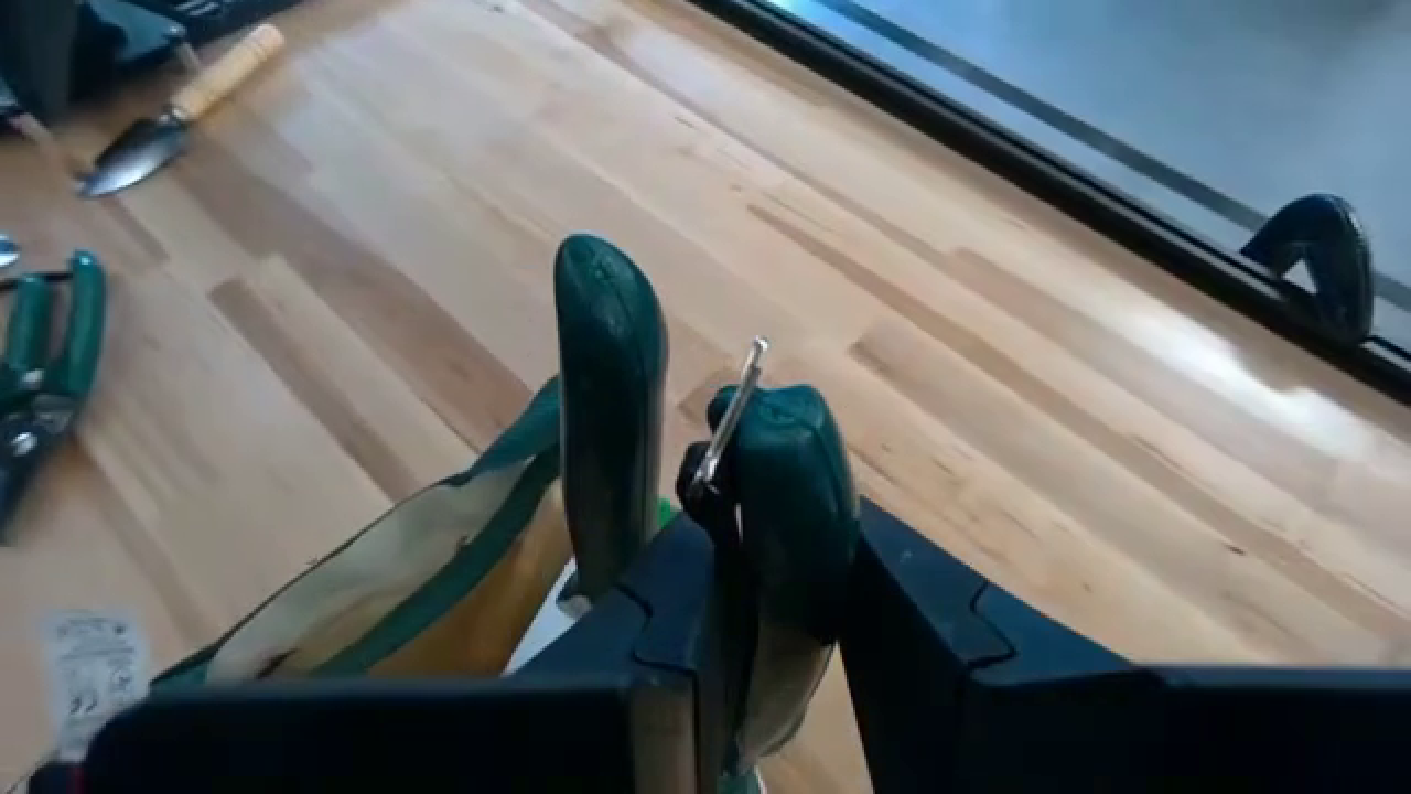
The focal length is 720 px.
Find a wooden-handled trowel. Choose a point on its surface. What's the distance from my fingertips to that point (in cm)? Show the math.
Where the fingertips would meet: pixel (789, 517), depth ≈ 10.9 cm
Wooden-handled trowel: pixel (148, 144), depth ≈ 46.7 cm
Ahead = object depth - fingertip depth = 46.7 - 10.9 = 35.8 cm
Right of the fingertips ≈ -39.0 cm
Down from the fingertips ≈ -18.5 cm
Distance = √(ahead² + right² + down²) = √(35.8² + (-39.0)² + (-18.5)²) = 56.1 cm
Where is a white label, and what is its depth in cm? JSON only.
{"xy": [95, 642], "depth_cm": 30.5}
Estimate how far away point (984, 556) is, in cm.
34.3
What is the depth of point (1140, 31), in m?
2.131
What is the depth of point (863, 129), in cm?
50.2
